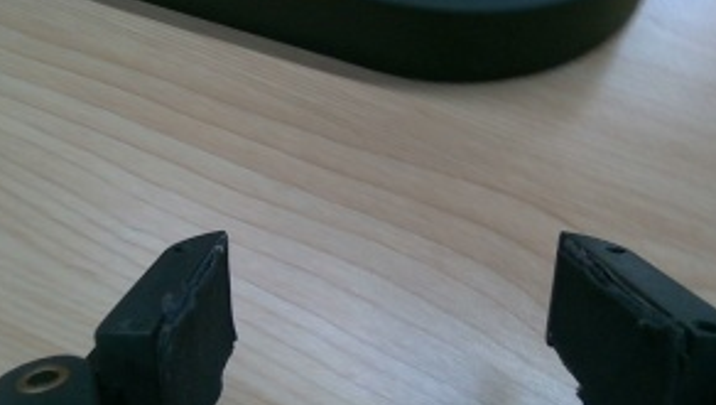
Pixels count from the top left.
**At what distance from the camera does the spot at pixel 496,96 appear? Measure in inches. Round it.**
7

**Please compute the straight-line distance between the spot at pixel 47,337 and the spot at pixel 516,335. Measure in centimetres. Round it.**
13

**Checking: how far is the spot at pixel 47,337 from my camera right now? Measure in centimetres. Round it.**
15

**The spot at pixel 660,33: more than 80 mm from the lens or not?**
Yes.

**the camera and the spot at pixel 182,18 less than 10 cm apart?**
No.

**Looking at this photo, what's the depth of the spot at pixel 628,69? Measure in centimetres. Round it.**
19

